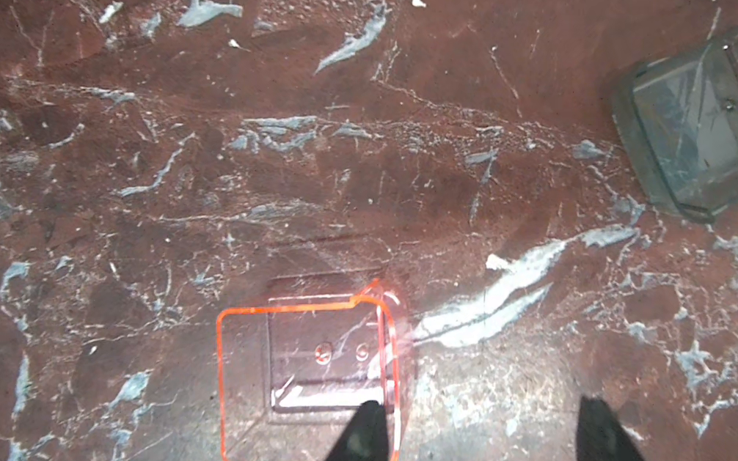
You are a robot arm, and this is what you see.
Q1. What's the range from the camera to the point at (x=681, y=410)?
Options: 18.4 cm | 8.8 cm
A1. 18.4 cm

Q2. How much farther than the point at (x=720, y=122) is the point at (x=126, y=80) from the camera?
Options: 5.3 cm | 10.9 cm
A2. 5.3 cm

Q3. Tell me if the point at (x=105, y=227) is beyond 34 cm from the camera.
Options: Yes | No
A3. No

